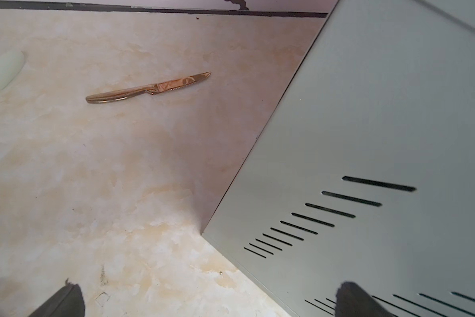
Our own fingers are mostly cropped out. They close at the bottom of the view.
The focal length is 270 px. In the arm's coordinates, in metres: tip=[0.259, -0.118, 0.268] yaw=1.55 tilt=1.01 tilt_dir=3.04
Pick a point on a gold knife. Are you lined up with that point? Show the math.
Gold knife: at (156, 88)
Going straight down, the gripper lands at: (175, 316)
Offset right in the image: about -0.047 m
Offset up in the image: about 0.311 m
Image right, in the arm's axes = (cos(yaw), sin(yaw)) = (cos(1.55), sin(1.55)) = (0.021, 1.000)
Image up, in the arm's axes = (-sin(yaw), cos(yaw)) = (-1.000, 0.021)
Move = offset right * image right + offset up * image up = -0.047 * (0.021, 1.000) + 0.311 * (-1.000, 0.021) = (-0.312, -0.040) m
Target = tip + move = (0.259, -0.118) + (-0.312, -0.040) = (-0.053, -0.158) m
Distance to move = sqrt((-0.312)^2 + (-0.040)^2) = 0.315 m
Lined up (within 0.02 m)? 0.315 >= 0.02, so no
